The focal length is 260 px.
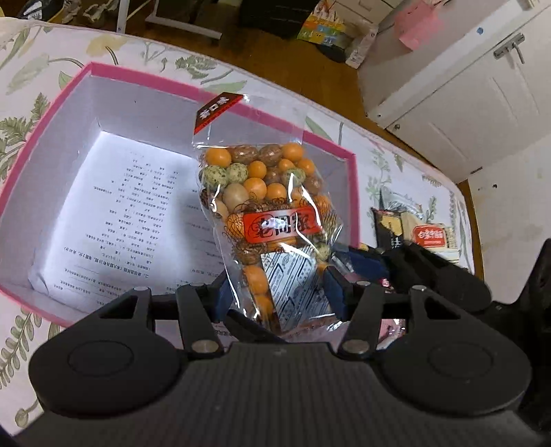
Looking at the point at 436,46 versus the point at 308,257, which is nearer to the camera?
the point at 308,257

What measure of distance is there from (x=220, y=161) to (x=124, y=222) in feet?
0.50

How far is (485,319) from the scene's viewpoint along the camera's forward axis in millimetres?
99

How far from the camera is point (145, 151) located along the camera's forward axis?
0.27 m

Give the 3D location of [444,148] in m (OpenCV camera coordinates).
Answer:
(1.072, -0.411, 1.374)

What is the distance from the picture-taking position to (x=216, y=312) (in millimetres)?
101

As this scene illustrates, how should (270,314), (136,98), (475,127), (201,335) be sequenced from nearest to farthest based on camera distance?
(201,335)
(270,314)
(136,98)
(475,127)

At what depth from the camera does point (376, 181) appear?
1.384 ft

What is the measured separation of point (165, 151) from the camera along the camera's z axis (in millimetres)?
277

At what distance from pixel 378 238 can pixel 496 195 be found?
1.67 metres

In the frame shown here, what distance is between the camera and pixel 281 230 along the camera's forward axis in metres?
0.16

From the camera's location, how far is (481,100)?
0.97 meters

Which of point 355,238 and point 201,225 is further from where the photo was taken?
point 201,225

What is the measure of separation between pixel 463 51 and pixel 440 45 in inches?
4.56

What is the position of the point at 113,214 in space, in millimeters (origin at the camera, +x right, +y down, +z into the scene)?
(-171, 2, 229)

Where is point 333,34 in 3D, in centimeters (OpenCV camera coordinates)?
(35.9, -114.2, 133.8)

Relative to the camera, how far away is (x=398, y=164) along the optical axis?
48.4 cm

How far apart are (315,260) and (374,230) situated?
0.25 m

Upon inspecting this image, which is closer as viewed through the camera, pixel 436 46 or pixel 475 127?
pixel 436 46

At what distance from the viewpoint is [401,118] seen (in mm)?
1262

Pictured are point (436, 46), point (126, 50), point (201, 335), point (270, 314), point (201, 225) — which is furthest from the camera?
point (436, 46)

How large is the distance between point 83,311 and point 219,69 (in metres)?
0.39
